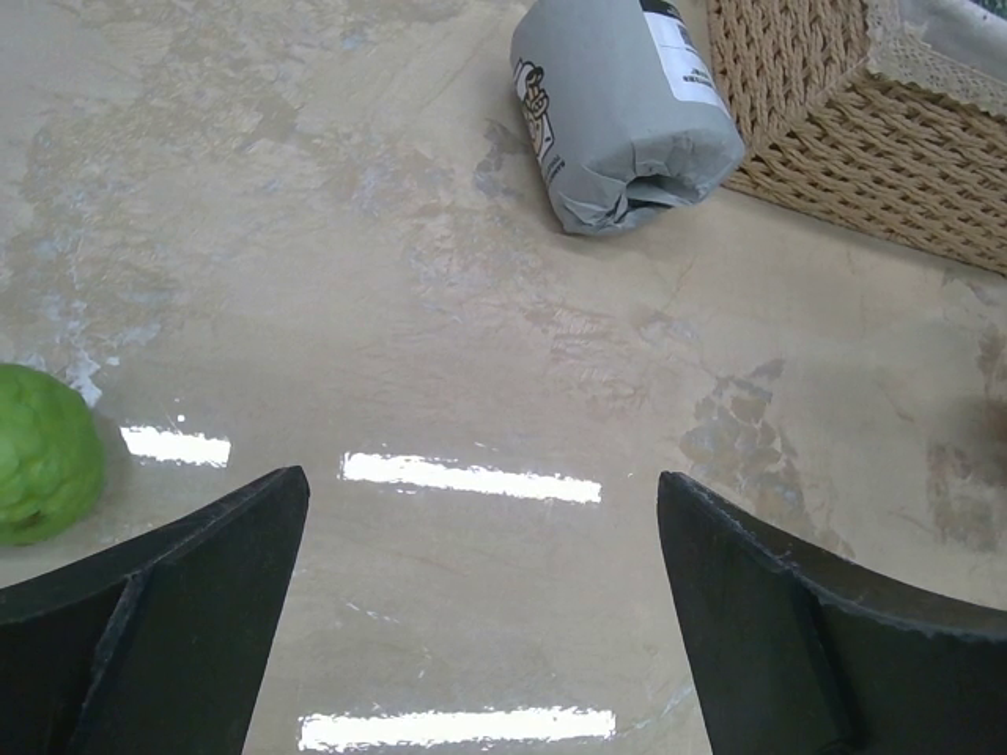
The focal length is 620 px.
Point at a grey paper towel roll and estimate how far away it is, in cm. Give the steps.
Pixel: (634, 134)
Edge pixels: (531, 133), (708, 72)
Size in the image = sqrt((708 - 531)**2 + (133 - 72)**2) = 187 px
Real size ~ 10.4 cm
Distance = focal length * real size / size in the image = 620 * 10.4 / 187 = 34.5 cm
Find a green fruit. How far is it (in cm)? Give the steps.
Pixel: (51, 447)
Edge pixels: (51, 376), (51, 535)
Size in the image = 535 - 376 = 159 px
Real size ~ 6.1 cm
Distance = focal length * real size / size in the image = 620 * 6.1 / 159 = 23.8 cm
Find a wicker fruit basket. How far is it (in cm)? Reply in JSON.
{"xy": [858, 150], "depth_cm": 41.1}
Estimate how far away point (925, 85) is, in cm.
35.0
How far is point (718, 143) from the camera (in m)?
0.335
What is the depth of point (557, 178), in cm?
35.4
